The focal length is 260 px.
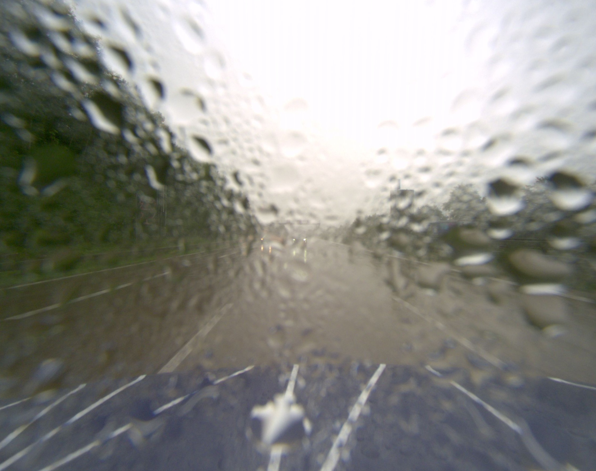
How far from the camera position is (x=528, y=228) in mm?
34859

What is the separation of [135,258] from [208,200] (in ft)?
125

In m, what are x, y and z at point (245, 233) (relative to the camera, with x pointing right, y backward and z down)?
(-14.57, -70.19, -0.47)

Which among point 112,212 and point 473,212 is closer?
point 112,212

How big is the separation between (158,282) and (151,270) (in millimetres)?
4293

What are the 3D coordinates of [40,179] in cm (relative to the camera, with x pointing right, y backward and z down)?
(-1844, -1822, -401)

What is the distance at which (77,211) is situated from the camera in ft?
56.2

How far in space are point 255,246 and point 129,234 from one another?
14.8 metres

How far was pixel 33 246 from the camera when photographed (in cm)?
1441

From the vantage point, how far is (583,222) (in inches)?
1179

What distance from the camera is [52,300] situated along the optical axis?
706cm

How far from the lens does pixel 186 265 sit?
1441cm

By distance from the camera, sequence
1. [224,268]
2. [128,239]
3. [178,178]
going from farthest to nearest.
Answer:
[178,178] → [128,239] → [224,268]

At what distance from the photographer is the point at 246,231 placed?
232 ft

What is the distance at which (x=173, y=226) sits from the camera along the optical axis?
2972 cm

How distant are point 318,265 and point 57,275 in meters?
11.7

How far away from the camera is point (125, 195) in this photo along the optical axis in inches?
1052

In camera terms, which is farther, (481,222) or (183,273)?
(481,222)

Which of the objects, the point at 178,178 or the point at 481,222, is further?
the point at 178,178

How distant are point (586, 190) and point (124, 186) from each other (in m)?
49.1

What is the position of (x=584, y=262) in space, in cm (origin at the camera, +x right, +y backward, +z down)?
(829, -745, 79)

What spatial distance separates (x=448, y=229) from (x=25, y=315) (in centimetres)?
3934

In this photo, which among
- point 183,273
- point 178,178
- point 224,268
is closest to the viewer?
point 183,273
